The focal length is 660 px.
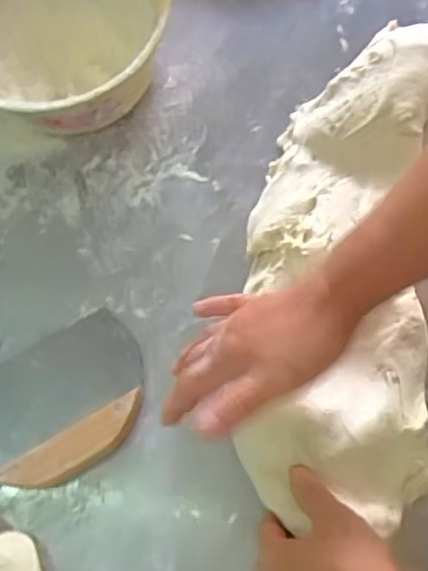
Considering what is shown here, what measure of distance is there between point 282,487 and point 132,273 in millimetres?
222

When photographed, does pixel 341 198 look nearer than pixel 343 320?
No

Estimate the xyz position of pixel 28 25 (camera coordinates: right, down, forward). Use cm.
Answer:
(-17.3, -24.3, 61.8)

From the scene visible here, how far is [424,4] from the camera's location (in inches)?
25.07

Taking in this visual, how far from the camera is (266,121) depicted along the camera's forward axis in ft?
2.024

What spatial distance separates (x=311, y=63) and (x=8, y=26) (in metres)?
0.286

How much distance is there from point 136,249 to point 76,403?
14.0 centimetres

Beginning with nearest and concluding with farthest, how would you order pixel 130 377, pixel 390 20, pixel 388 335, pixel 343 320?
pixel 343 320 < pixel 388 335 < pixel 130 377 < pixel 390 20

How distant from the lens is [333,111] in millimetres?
557

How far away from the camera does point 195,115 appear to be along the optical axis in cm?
62.3

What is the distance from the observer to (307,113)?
586 mm

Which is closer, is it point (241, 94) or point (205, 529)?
point (205, 529)

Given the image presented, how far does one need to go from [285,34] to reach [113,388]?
374 millimetres

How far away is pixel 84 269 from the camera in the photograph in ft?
1.940

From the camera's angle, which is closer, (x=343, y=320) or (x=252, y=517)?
(x=343, y=320)

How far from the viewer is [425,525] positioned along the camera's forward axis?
50.3 cm

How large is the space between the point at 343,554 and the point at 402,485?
0.354 ft

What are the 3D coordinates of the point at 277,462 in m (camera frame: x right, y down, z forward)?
(0.048, 0.129, 0.490)

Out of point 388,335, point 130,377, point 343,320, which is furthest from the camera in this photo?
point 130,377

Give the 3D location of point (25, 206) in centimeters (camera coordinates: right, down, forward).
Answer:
(-17.1, -7.4, 61.5)

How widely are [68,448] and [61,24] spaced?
0.384 meters

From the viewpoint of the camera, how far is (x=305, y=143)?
567mm

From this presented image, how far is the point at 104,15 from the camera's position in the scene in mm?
620
